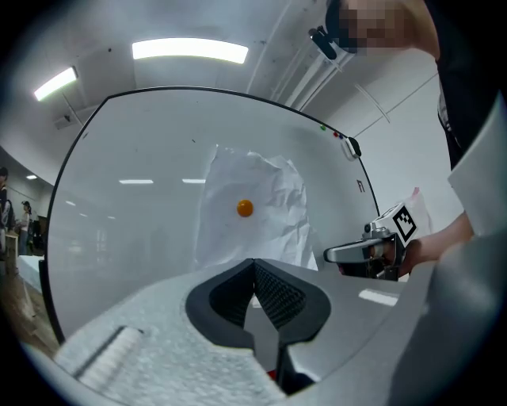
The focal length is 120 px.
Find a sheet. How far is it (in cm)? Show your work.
Pixel: (253, 218)
Edges: (200, 205), (307, 207)
Apparent size = √((307 − 200)² + (207 − 205)²) = 107 px
Actual size ≈ 21.3 cm
Distance = focal length × actual size / apparent size = 120 × 21.3 / 107 = 23.9 cm
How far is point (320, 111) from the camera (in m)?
1.405
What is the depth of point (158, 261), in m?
0.152
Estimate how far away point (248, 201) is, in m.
0.224
